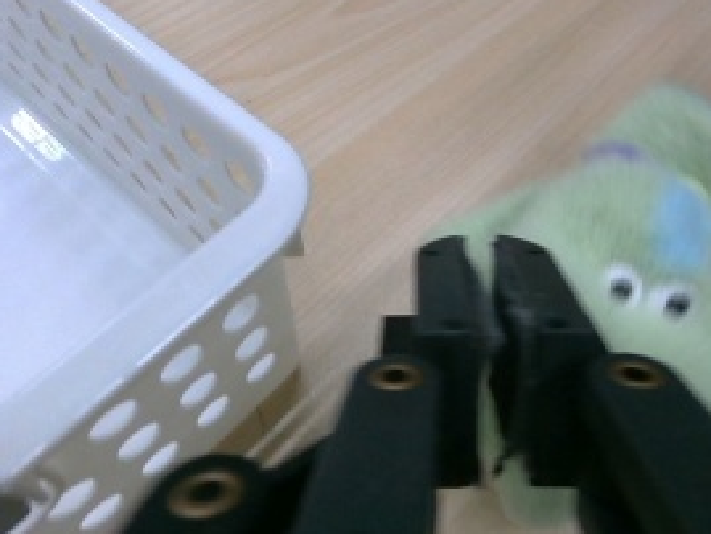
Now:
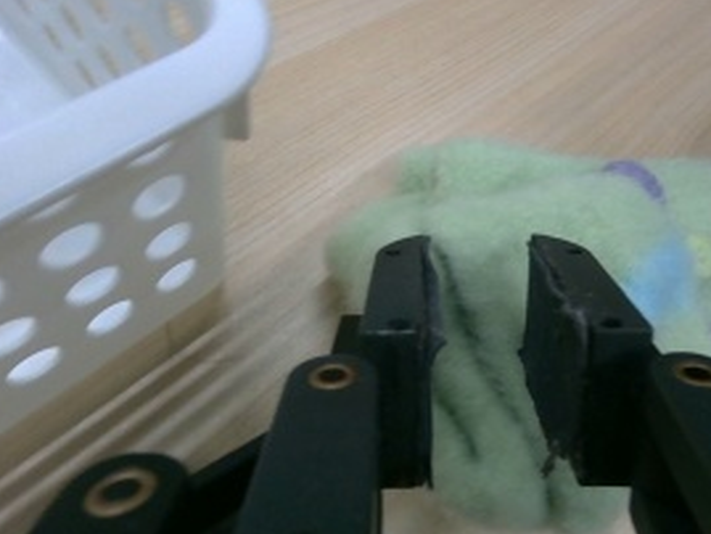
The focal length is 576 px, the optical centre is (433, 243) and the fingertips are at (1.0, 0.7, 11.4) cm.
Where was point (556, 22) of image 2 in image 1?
[566, 73]
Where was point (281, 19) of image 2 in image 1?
[318, 121]
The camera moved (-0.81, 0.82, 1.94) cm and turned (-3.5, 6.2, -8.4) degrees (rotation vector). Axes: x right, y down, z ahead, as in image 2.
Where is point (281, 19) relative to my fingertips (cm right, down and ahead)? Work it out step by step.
Same point in image 1: (318, 121)
Lens distortion: small
Without the rotation = (318, 121) rotated by (3.5, -6.2, 8.4) degrees = (272, 59)
Disparity in y = 59 - 19 = 40 px
Pixels from centre = 59 - 243 = -184 px
Depth = (focal length × move down - pixels from centre × move ahead) / disparity = (576 × 0.82 - (-184) × 1.94) / 40 = (472.32 - (-356.96)) / 40 = 829.28 / 40 = 20.7 cm
Right of the camera = (x - centre x) × depth / focal length = (281 - 433) × 20.7 / 576 = -5.5 cm
Down from the camera = (y - centre y) × depth / focal length = (19 - 243) × 20.7 / 576 = -8.1 cm
From the fingertips = (right, down, depth) - fingertips = (-5.5, -8.1, 20.7) - (1.0, 0.7, 11.4) = (-6.5, -8.8, 9.3) cm
Would closing now pinch that exact spot? no
